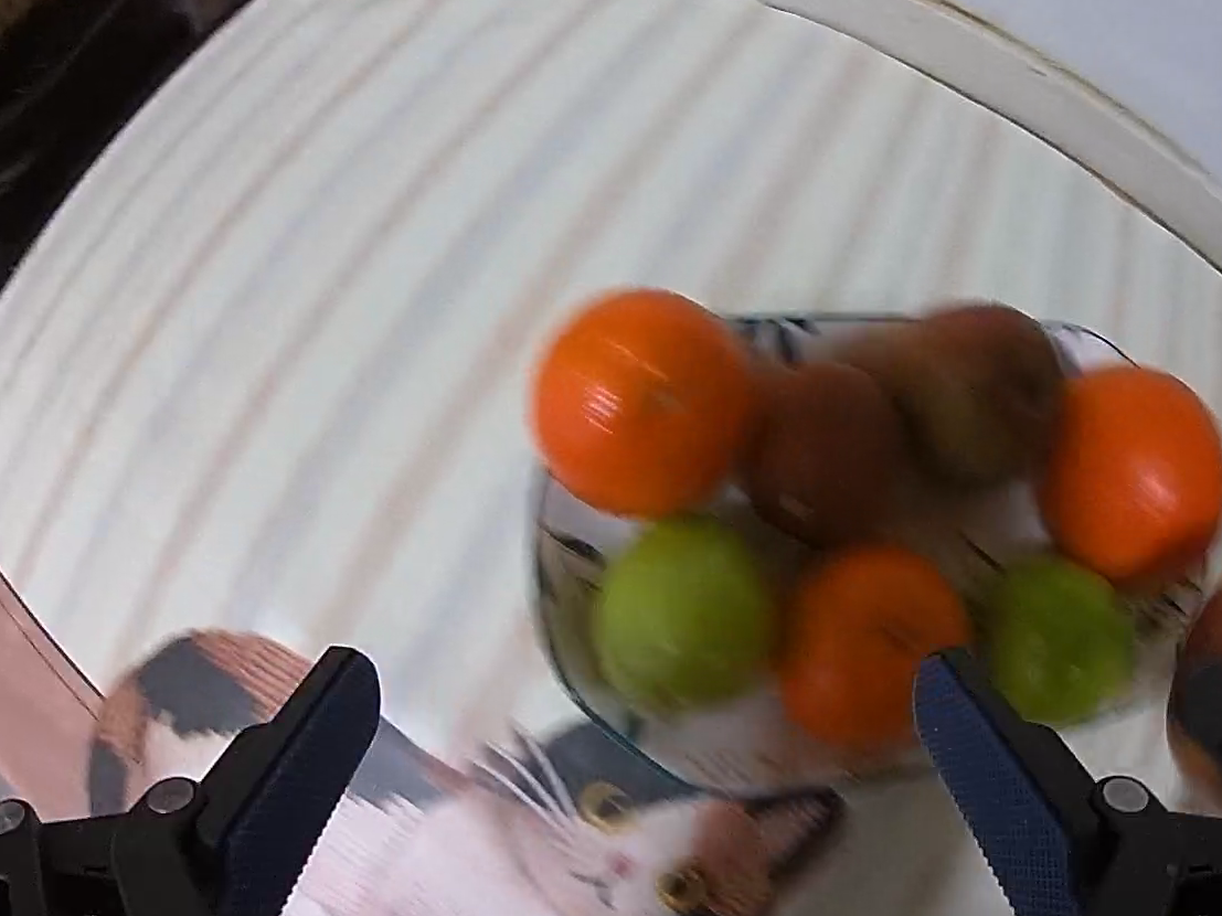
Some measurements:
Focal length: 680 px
### How far should the jaws open to grab the green apple located at (683, 606)? Roughly is fine.
approximately 50 mm

### Which is nearer to us in this shot, the patterned plate located at (739, 746) or the green apple located at (683, 606)?
the green apple

